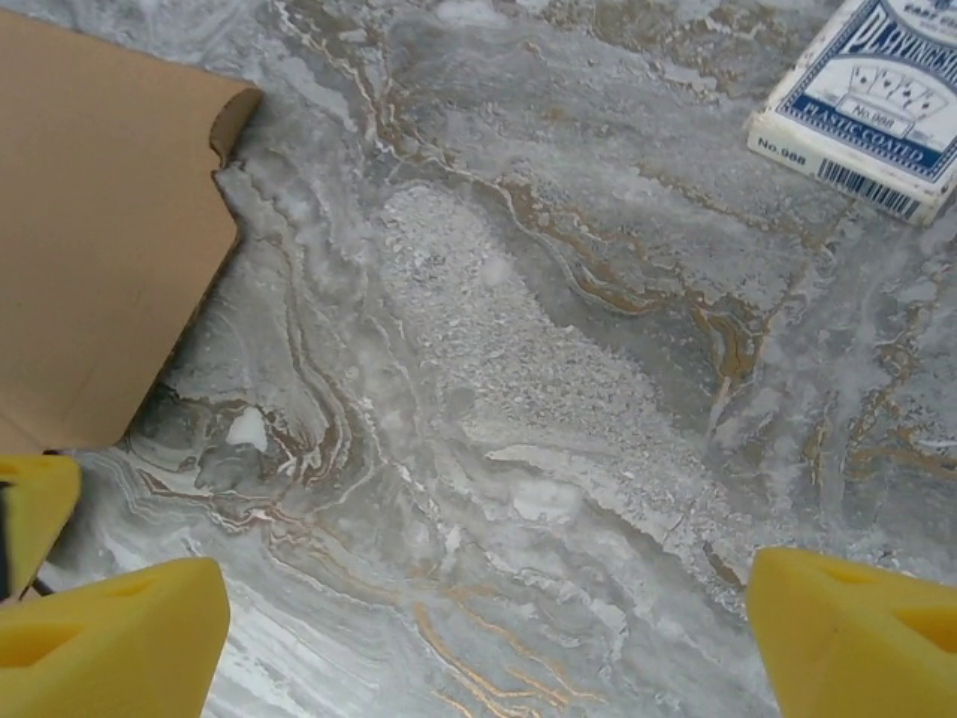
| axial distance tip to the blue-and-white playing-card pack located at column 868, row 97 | 14 centimetres |
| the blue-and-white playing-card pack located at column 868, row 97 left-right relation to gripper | Right |
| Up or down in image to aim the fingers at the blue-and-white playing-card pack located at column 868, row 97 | Up |
